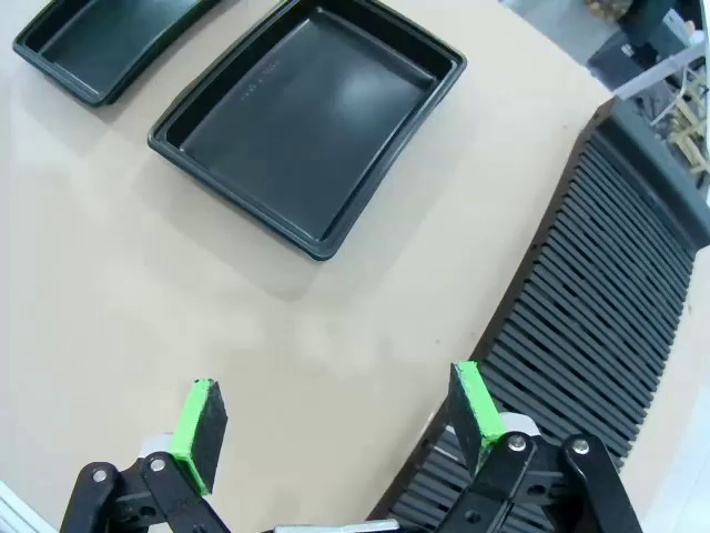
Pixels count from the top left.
Work out how far point (194, 309) is from the camera's viewpoint. Measure in cm. Answer: Approximately 23.8 centimetres.
Give me the depth of point (426, 277). Measure in cm. Answer: Depth: 26.8 centimetres.
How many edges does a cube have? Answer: Twelve edges
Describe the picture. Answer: Two empty dark trays and a long slatted black rack sit on a pale table, with a gripper's two black and green fingers at the bottom edge.
What depth would a depth sensor at the camera report for point (222, 232) (cm)? Answer: Close to 24.7 centimetres.
quick check: point (227, 453) or the long black rack at (621, 288) closer to cam? Answer: Point (227, 453) is closer to the camera.
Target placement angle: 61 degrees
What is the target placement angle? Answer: 61 degrees
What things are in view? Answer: I can see two dark trays, a long slatted black rack, a pale tabletop and black gripper fingers with green parts.
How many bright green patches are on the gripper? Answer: There are two bright green patches, one on each finger.
